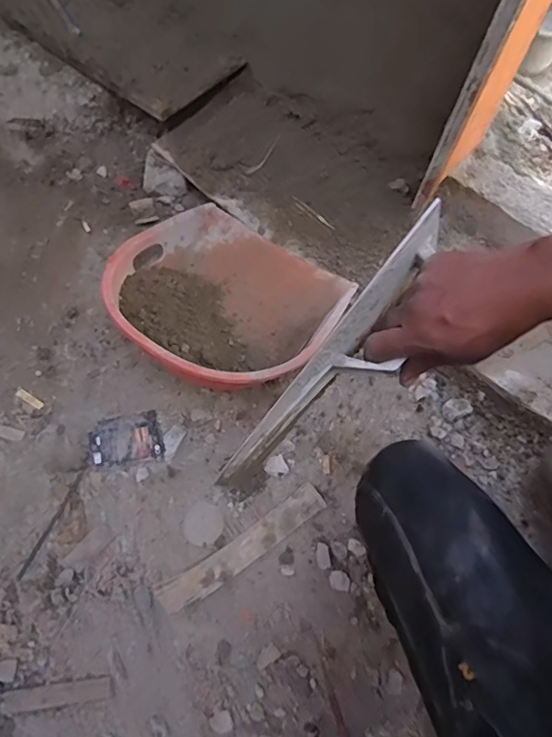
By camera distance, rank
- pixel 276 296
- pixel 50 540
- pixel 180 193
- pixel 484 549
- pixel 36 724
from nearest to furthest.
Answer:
pixel 484 549
pixel 36 724
pixel 50 540
pixel 276 296
pixel 180 193

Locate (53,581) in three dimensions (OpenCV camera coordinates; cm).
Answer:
(-34.4, 33.0, 76.6)

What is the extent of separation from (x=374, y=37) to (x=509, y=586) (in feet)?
3.497

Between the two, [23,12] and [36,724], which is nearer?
[36,724]

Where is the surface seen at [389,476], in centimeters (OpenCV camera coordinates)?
(14.2, 13.5, 62.4)

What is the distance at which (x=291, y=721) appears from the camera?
0.713 meters

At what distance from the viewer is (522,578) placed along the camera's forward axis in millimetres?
513

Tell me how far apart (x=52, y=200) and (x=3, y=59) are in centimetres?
39.5

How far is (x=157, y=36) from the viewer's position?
4.008ft

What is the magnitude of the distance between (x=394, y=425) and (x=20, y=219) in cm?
90.9

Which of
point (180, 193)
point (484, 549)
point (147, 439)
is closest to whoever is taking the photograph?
point (484, 549)

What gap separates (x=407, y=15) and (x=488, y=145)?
1.491 ft

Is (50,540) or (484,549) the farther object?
(50,540)

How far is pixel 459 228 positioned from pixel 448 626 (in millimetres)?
865

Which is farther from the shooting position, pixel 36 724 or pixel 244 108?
pixel 244 108

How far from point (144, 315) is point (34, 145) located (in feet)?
1.960

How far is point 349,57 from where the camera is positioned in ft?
3.586

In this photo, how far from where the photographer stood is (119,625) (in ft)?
2.437

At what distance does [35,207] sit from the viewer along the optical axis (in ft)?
3.607

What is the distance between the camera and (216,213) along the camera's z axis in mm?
1090

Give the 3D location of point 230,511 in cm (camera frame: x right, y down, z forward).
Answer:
(-7.7, 24.0, 83.6)

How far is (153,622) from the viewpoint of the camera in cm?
74.8

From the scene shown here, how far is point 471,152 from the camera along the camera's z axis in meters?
1.101
